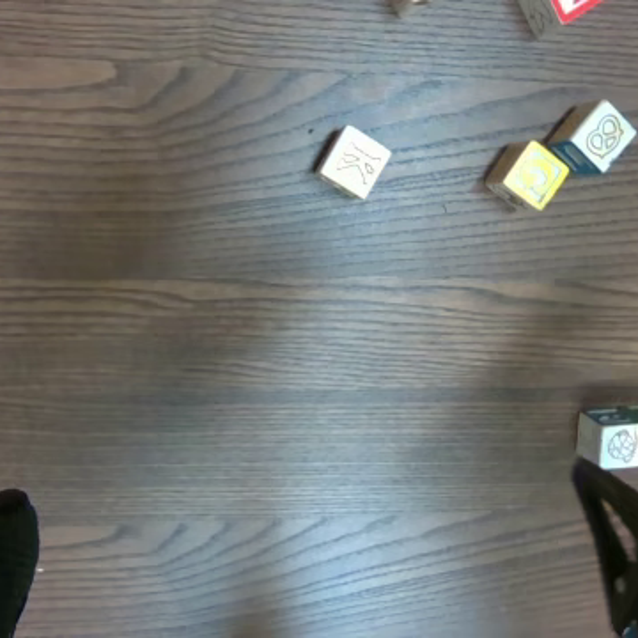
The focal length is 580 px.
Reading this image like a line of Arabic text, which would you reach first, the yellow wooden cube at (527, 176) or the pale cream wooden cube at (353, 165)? the yellow wooden cube
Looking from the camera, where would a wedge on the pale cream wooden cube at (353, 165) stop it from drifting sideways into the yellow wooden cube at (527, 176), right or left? right
